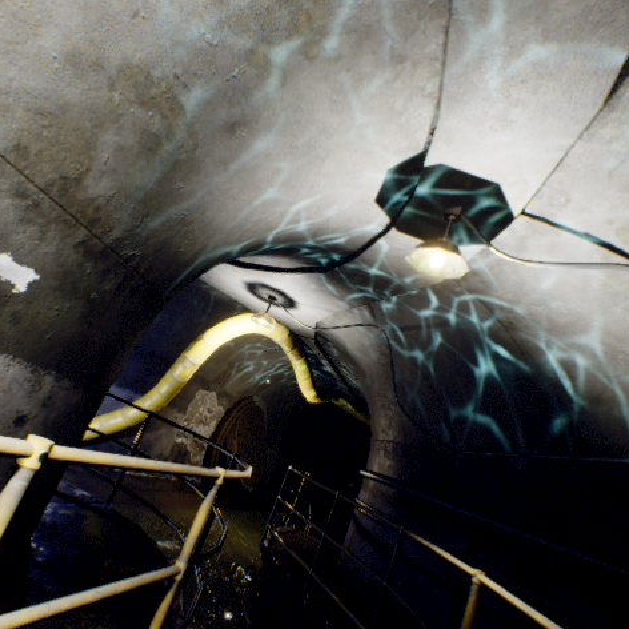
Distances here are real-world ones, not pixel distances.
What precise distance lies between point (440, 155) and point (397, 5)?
3.41ft

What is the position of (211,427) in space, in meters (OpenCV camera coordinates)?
(-2.84, 3.08, 11.24)

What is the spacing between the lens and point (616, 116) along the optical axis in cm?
261

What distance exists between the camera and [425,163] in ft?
10.8

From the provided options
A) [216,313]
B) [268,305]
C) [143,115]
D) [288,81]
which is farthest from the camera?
[216,313]

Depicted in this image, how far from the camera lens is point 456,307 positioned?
5.17m

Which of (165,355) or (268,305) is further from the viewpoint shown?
(165,355)

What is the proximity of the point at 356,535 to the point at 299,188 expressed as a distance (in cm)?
578

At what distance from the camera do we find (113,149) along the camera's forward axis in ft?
7.91

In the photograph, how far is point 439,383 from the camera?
6.07 meters

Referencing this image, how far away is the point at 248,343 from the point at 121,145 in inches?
315

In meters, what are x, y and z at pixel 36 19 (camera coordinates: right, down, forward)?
(-1.23, -1.30, 1.81)

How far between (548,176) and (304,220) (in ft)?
6.37

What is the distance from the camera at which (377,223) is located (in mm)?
4339

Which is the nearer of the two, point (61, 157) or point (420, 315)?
point (61, 157)

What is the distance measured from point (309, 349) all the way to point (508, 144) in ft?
24.4

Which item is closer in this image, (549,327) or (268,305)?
(549,327)

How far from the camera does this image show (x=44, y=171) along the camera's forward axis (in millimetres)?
2177

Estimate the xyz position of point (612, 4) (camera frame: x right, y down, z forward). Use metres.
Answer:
(1.27, -1.34, 2.05)

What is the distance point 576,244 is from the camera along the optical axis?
3.49 m

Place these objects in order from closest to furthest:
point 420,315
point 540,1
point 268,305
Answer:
point 540,1 → point 420,315 → point 268,305

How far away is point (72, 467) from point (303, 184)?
7.67 metres

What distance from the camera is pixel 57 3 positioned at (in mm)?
1825
